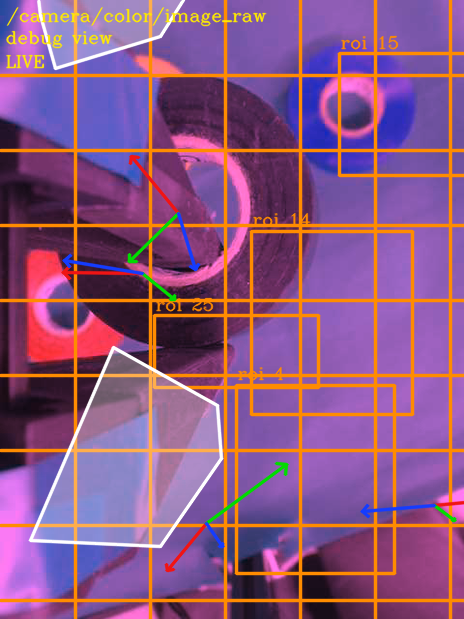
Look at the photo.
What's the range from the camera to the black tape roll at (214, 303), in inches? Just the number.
5.6
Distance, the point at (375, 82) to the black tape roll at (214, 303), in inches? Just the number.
11.1
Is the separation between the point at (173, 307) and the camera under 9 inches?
Yes.
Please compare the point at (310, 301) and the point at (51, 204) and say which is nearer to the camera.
point at (51, 204)
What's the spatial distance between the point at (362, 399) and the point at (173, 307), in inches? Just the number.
10.5
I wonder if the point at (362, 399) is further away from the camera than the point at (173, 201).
Yes.
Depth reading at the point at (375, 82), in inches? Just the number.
14.7
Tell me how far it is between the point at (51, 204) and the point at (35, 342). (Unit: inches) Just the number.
11.8
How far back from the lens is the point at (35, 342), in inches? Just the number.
14.4
